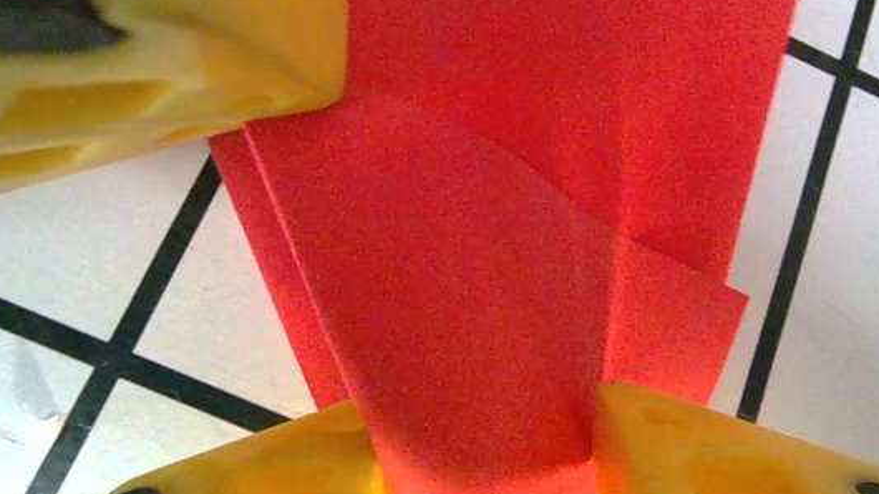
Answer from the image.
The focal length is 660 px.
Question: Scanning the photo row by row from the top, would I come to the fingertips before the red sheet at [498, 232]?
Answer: No.

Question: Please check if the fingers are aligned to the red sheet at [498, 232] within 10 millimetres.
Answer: No.

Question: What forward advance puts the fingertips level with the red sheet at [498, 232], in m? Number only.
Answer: 0.015

